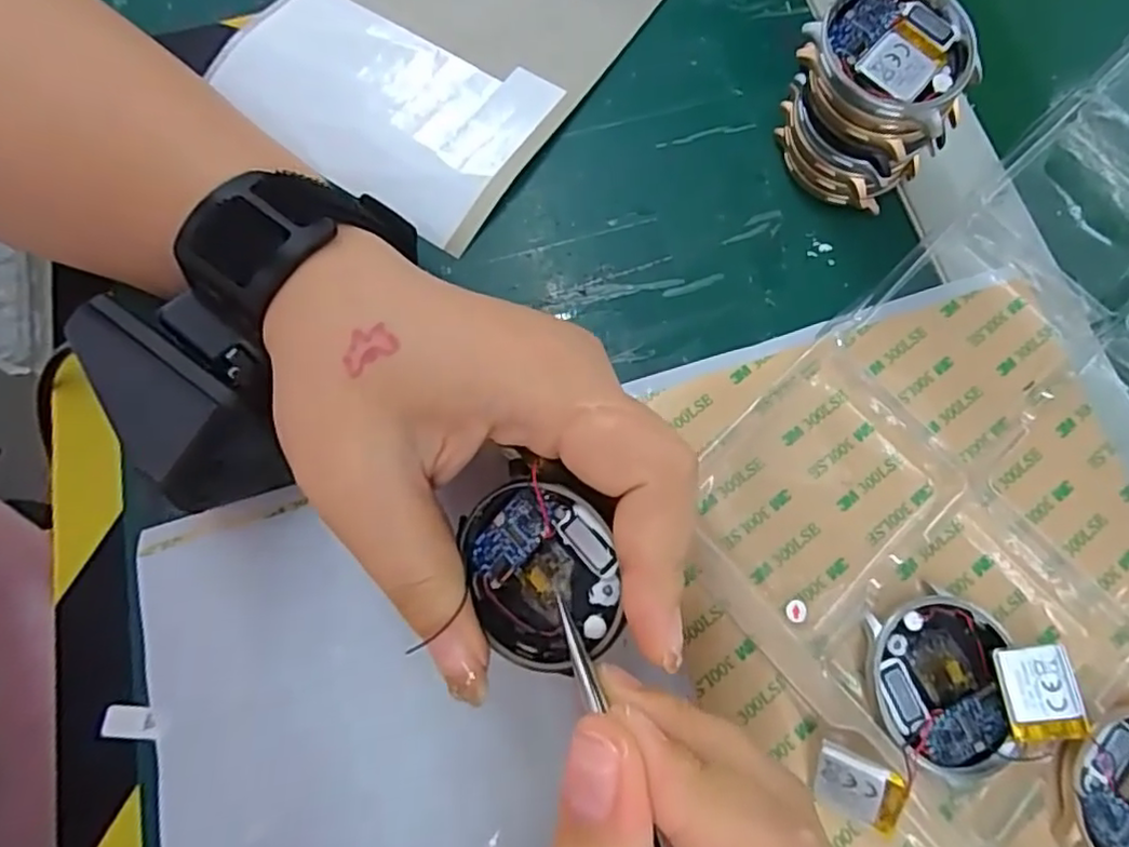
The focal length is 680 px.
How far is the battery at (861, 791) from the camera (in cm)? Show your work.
Edge pixels: (815, 763), (904, 808)
Physical size ≈ 2.6 cm
Size in the image = √((904 - 815)² + (808 - 763)²) = 100 px
Depth = focal length · physical size / size in the image = 680 · 2.6 / 100 = 17.7 cm
